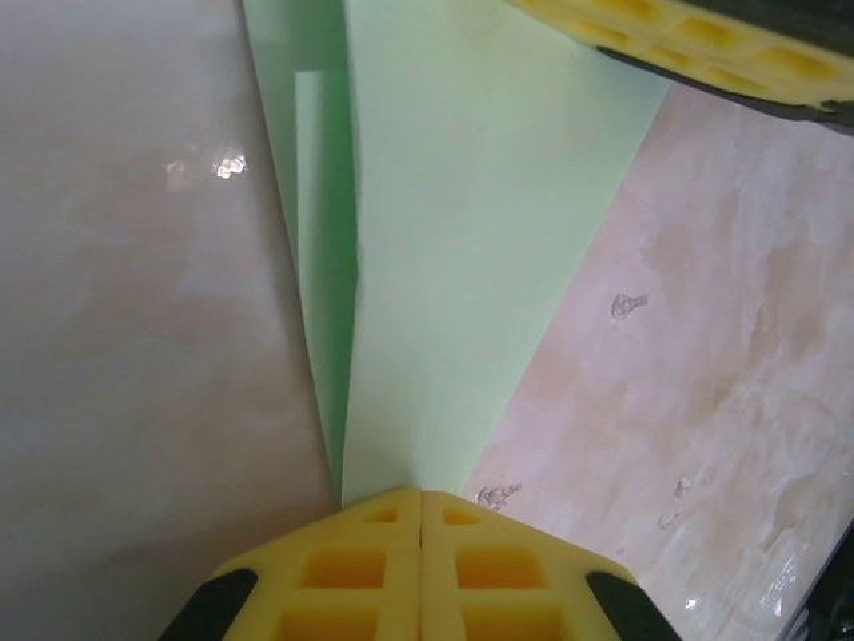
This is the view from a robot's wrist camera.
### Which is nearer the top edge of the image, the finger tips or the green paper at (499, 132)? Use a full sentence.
The green paper at (499, 132) is nearer the top of the image than the finger tips.

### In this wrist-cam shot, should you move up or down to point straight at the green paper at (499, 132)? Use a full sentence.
For the fingers to point right at the green paper at (499, 132), the wrist-cam view says move up.

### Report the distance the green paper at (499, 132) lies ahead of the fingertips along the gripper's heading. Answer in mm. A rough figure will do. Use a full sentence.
Projected onto the approach axis, the distance from the fingertips to the green paper at (499, 132) comes to 27 millimeters.

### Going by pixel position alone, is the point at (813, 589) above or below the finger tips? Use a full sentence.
In the photo, the point at (813, 589) is below the finger tips.

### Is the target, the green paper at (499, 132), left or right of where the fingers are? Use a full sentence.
To center on the green paper at (499, 132), the arm must translate right.

